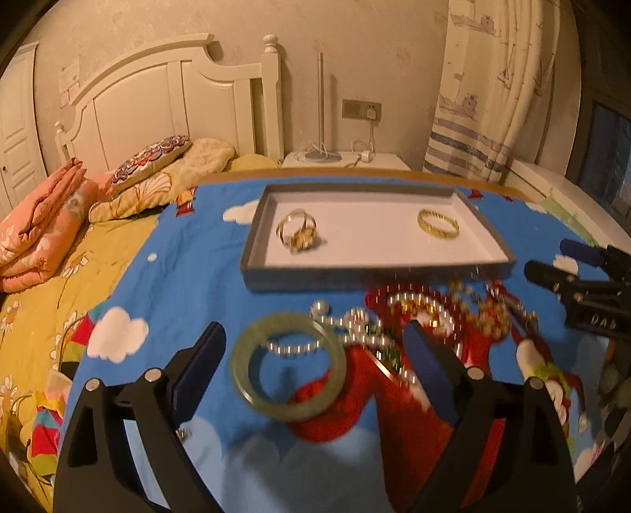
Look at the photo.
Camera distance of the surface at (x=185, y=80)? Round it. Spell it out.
seventy-five centimetres
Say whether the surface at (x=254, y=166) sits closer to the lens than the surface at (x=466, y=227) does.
no
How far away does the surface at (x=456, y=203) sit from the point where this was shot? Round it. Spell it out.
thirty-three centimetres
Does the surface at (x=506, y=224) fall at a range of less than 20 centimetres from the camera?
no
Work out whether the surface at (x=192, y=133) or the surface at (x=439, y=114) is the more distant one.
the surface at (x=192, y=133)
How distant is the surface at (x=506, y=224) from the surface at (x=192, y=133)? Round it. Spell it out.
one hundred twenty-one centimetres
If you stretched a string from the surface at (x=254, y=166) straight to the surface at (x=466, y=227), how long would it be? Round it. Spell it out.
eighty-one centimetres
